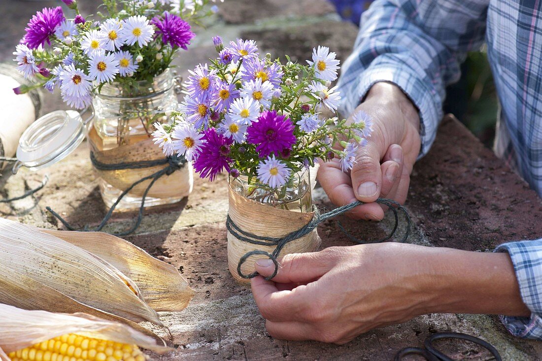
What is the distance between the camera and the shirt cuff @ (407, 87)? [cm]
84.2 centimetres

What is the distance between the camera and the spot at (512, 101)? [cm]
84.0 centimetres

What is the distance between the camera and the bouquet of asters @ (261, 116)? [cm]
58.1 centimetres

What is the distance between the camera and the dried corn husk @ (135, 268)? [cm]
65.3 centimetres

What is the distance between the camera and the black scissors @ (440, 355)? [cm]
60.4 centimetres

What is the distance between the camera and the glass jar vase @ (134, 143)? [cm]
73.7 centimetres

